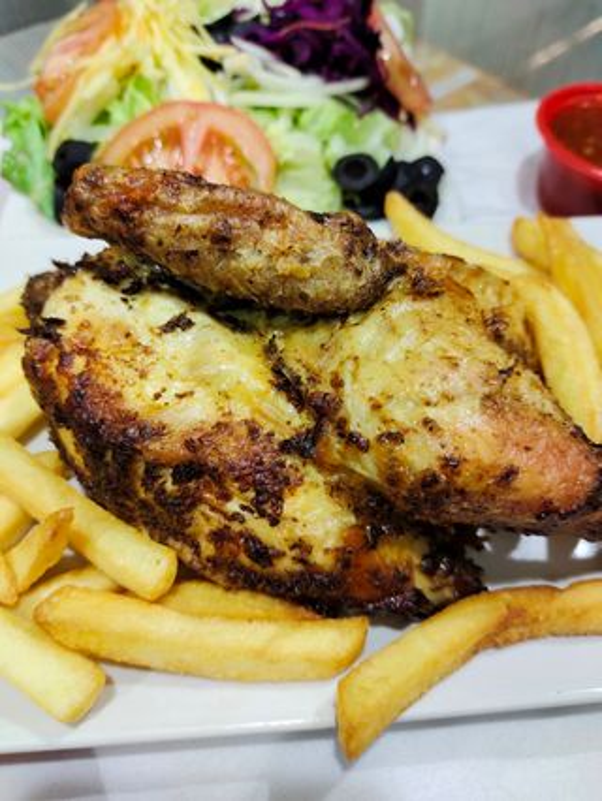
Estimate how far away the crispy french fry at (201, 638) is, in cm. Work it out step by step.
Edges: (37, 622), (360, 655)
Physical size ≈ 8.0 cm
Apparent size = sqrt((360 - 37)^2 + (655 - 622)^2) = 325 px
Focal length ≈ 580 px
Depth = focal length * physical size / apparent size = 580 * 8.0 / 325 = 14.3 cm
